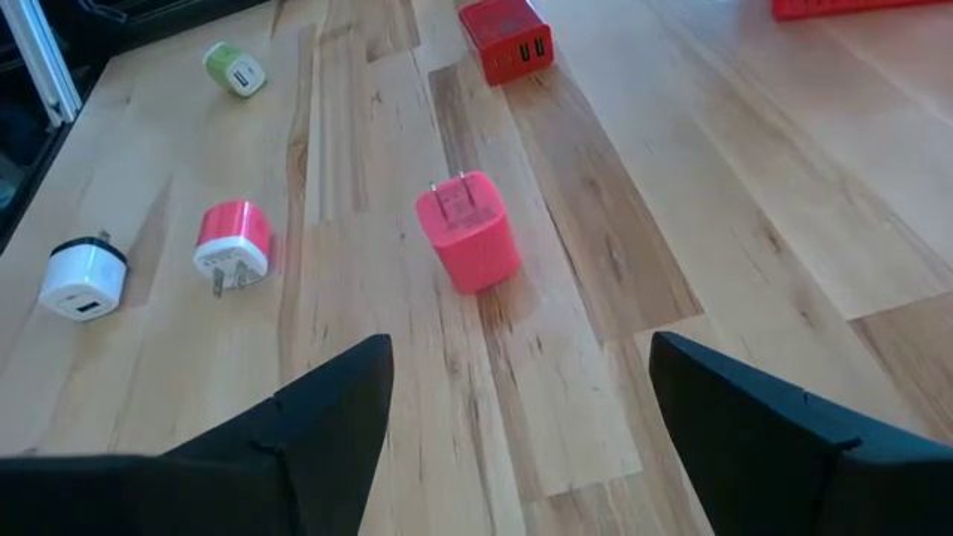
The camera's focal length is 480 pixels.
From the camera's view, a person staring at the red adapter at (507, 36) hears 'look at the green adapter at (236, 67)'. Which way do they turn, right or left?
Left.

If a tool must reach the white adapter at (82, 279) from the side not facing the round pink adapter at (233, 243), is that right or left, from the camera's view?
Left.

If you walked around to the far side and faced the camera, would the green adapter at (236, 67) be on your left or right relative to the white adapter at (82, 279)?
Left.

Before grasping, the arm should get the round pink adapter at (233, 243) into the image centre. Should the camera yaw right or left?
Left.

